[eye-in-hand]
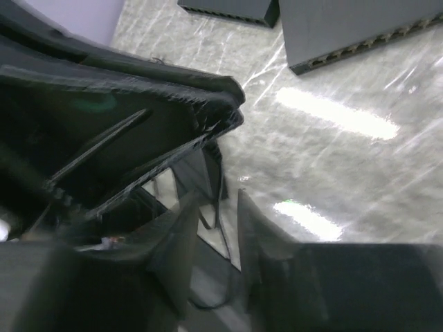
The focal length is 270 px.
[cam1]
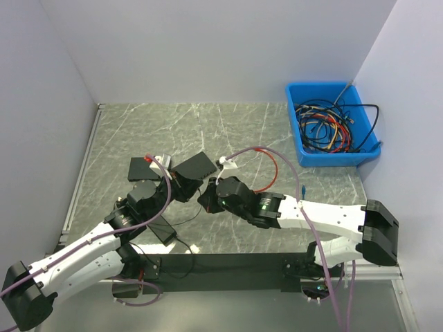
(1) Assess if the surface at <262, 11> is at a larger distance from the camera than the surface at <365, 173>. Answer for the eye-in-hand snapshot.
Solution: Yes
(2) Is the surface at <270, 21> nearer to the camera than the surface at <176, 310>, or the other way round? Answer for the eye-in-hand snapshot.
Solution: The surface at <176, 310>
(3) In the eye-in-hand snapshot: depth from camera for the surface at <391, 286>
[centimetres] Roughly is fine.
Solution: 3 cm
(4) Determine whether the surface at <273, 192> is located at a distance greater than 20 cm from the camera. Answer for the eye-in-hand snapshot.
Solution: Yes
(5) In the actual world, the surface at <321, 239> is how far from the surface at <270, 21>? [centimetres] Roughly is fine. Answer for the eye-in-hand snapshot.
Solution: 26 cm
